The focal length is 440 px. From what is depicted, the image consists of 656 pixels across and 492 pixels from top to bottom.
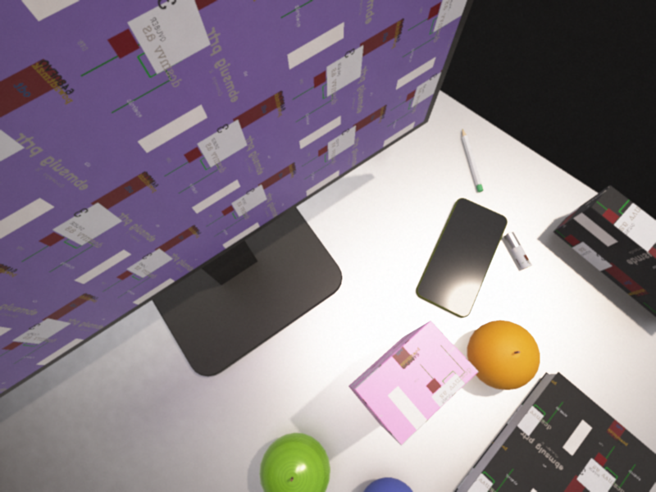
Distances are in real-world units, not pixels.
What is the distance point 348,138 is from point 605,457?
1.453 feet

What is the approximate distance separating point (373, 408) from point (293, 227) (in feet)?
0.913

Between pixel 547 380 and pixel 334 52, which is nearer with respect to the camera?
pixel 334 52

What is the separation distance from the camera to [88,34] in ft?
0.581

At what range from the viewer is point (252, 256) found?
0.545 meters

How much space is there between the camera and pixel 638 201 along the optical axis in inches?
38.25

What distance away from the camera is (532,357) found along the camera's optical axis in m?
0.480

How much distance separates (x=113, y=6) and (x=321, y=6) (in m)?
0.112

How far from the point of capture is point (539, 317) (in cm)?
56.0

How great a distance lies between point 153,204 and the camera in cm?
30.4

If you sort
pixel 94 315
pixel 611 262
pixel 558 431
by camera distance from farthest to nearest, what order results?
pixel 611 262
pixel 558 431
pixel 94 315

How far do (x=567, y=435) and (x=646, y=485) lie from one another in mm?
91

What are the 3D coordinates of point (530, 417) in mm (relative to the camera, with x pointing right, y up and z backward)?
(227, -192, -497)

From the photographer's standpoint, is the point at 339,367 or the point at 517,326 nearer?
the point at 517,326

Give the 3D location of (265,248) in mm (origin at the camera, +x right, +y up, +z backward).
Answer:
(-82, -4, -578)

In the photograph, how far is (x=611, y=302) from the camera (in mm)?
564

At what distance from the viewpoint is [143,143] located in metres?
0.248

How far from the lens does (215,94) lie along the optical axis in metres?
0.250

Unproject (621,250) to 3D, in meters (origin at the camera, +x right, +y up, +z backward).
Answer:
(0.343, -0.005, -0.517)

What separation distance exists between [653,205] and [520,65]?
16.55 inches

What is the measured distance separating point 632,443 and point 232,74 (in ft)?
1.820

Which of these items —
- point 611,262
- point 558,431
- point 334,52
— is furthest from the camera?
point 611,262
